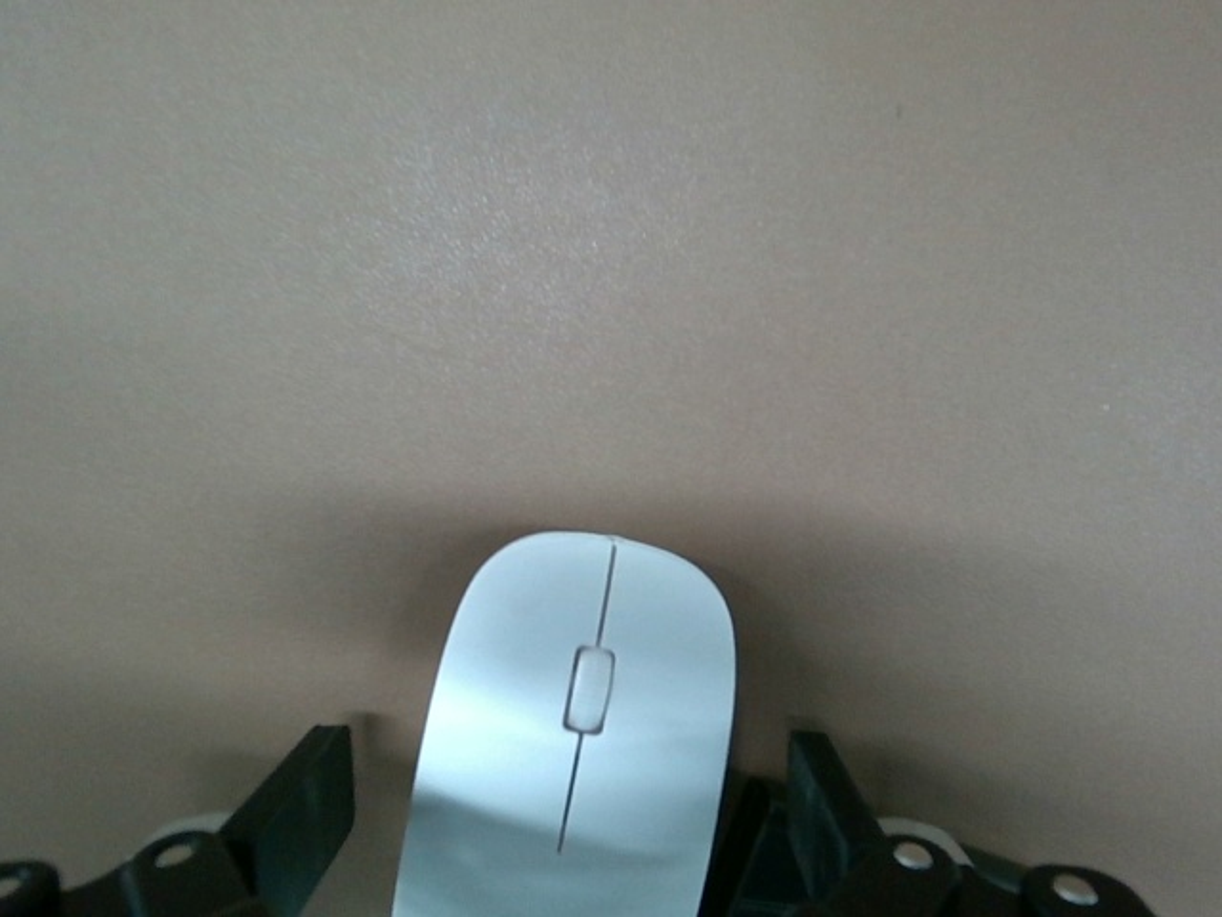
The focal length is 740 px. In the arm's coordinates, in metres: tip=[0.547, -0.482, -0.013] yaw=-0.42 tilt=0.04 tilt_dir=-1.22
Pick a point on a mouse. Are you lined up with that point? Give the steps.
Mouse: pixel (573, 736)
Going straight down, the gripper lands at: (570, 746)
Gap right in the picture ≈ 0.001 m
Gap up in the picture ≈ 0.014 m
Picture right, in the arm's axes = (cos(yaw), sin(yaw)) = (cos(-0.42), sin(-0.42)) = (0.913, -0.408)
Picture up, in the arm's axes = (-sin(yaw), cos(yaw)) = (0.408, 0.913)
Move = gap right × picture right + gap up × picture up = 0.001 × (0.913, -0.408) + 0.014 × (0.408, 0.913) = (0.007, 0.012) m
Target = tip + move = (0.547, -0.482) + (0.007, 0.012) = (0.554, -0.470) m
Distance to move = √(0.007² + 0.012²) = 0.014 m
Lined up (within 0.02 m)? 0.014 < 0.02, so yes
